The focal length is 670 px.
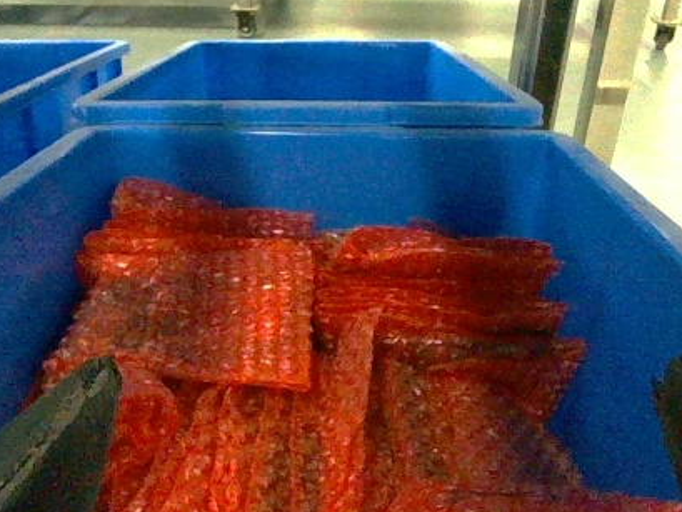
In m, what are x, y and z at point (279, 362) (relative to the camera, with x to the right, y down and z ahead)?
(-0.031, 0.053, 0.337)

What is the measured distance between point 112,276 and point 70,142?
0.326ft

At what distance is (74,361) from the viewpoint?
34.5cm

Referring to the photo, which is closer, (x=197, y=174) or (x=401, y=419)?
(x=401, y=419)

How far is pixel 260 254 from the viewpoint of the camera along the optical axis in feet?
1.360

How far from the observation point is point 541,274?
0.412 m

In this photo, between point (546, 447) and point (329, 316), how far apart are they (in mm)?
132

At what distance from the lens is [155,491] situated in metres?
0.265

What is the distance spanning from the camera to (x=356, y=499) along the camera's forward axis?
280mm

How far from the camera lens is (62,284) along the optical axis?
15.94 inches

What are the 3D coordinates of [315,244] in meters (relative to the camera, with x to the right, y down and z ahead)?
(-0.017, -0.008, 0.444)

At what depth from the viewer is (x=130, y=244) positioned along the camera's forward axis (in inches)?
16.71

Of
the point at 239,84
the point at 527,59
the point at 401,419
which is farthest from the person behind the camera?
the point at 239,84

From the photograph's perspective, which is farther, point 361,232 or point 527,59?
point 527,59

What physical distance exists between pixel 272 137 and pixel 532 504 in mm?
309

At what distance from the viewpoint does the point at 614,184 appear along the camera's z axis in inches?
15.05

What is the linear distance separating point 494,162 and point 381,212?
0.090 metres

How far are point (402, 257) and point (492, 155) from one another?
136mm

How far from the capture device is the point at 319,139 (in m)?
0.478

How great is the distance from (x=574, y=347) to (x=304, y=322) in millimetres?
154

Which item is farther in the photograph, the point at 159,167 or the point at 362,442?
the point at 159,167

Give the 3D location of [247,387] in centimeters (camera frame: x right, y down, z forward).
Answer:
(-4.6, 6.5, 33.4)

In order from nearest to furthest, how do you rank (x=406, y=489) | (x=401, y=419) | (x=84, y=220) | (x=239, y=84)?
(x=406, y=489) < (x=401, y=419) < (x=84, y=220) < (x=239, y=84)
